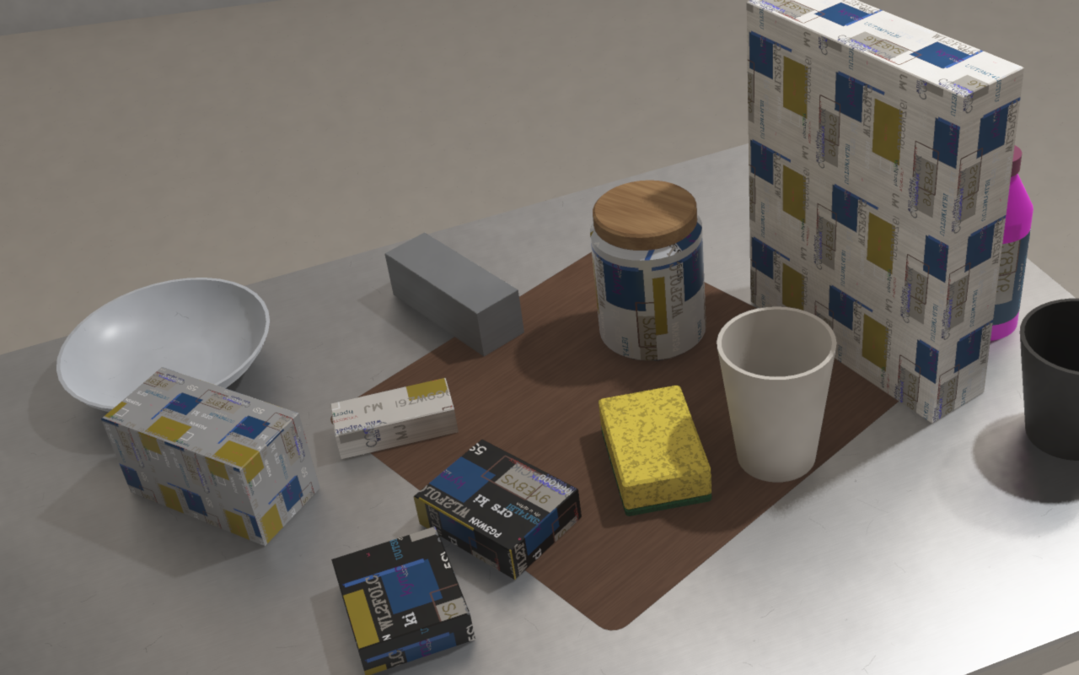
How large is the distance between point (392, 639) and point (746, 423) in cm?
27.9

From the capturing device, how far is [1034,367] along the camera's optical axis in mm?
903

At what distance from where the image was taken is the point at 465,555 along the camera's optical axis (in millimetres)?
928

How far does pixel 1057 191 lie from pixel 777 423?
1.866 meters

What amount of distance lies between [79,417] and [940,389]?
0.673 metres

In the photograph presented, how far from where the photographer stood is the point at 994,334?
3.427ft

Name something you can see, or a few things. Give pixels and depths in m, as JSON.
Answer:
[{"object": "box", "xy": [394, 418], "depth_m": 1.013}]

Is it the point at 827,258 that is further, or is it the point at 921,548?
the point at 827,258

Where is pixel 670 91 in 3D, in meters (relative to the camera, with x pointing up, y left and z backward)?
(0.552, -0.295, -3.029)

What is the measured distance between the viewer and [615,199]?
3.410 ft

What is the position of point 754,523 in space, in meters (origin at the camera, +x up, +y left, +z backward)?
(-0.127, -0.147, -0.922)

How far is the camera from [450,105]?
3090 mm

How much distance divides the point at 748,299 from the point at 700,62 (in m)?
2.099

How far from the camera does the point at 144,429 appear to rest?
954mm

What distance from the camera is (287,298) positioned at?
1197 millimetres

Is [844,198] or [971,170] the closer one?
[971,170]

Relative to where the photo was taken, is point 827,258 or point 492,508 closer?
point 492,508

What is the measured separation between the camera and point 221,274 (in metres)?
2.633
